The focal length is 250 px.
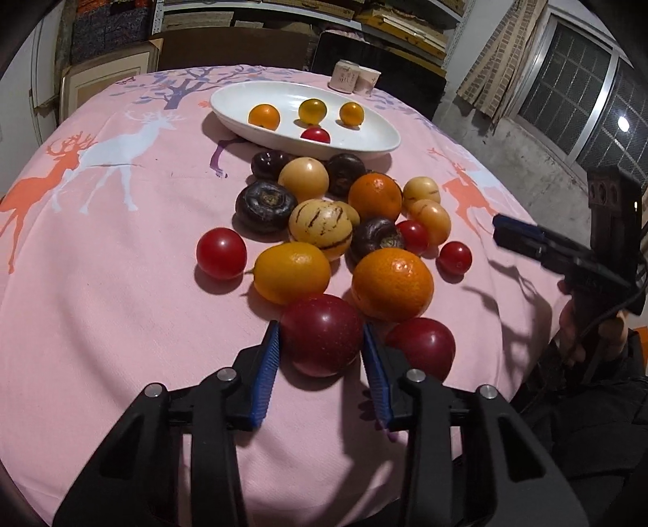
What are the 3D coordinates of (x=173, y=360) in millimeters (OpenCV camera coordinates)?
(-71, 45, 99)

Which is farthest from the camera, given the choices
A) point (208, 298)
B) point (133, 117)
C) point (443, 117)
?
point (443, 117)

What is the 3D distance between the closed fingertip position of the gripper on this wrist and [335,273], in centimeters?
4.6

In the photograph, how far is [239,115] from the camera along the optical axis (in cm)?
26.7

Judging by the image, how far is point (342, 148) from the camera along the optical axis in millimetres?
211

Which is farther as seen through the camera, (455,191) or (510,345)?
(455,191)

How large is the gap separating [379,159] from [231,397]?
0.315 metres

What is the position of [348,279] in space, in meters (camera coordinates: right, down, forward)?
(0.018, 0.008, 0.163)

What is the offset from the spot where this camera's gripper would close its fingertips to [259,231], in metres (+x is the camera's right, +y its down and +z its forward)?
(-0.040, -0.059, 0.031)

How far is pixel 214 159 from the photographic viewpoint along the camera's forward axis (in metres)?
0.208

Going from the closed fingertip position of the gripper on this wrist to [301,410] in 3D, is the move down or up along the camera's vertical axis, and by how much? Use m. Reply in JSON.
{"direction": "down", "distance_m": 0.031}

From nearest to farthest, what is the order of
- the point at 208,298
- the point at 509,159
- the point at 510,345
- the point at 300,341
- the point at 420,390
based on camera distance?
the point at 420,390 → the point at 300,341 → the point at 208,298 → the point at 510,345 → the point at 509,159

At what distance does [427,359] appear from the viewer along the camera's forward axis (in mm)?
100

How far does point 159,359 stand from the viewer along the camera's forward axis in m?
0.096

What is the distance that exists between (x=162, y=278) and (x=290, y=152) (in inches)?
6.52

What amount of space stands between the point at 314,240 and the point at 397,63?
66.24 inches

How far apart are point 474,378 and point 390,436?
0.074m

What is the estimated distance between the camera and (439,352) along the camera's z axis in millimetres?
101

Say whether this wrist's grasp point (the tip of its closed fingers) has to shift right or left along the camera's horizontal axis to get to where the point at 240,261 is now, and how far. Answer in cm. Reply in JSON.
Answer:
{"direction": "left", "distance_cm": 4.3}

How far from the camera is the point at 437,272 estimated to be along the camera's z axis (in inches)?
7.58

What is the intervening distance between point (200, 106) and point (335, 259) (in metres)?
0.331

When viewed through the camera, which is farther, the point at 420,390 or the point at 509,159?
the point at 509,159

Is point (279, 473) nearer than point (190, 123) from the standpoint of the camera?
Yes

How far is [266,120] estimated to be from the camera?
224 mm

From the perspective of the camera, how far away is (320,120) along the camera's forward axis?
0.992 ft

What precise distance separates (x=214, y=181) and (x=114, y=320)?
14.0cm

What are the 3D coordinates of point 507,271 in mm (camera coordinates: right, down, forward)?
(213, 5, 226)
